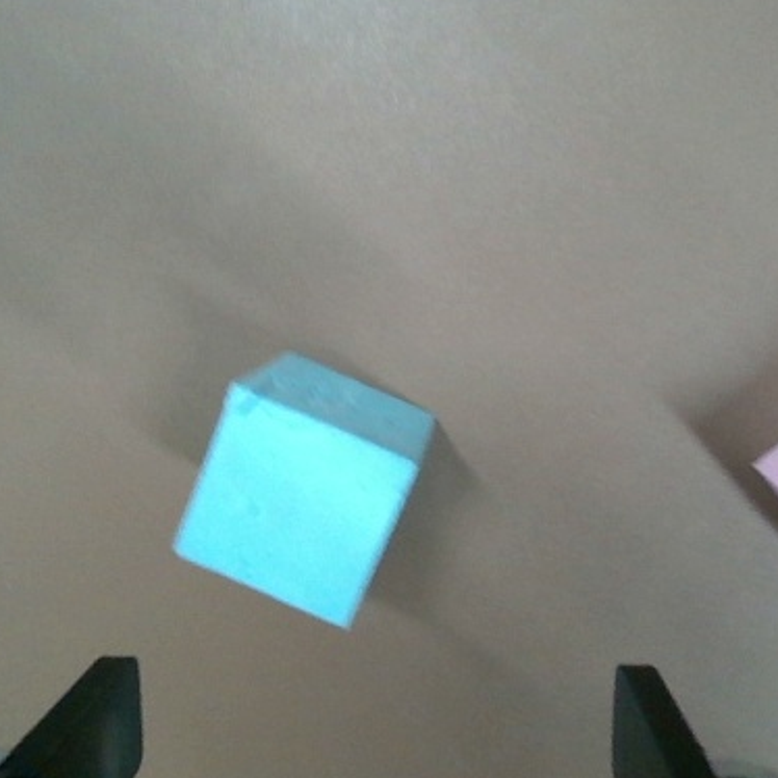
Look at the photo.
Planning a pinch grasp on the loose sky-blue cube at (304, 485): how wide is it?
It measures about 6.0 centimetres.

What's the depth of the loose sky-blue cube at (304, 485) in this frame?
It's about 24.1 centimetres away.

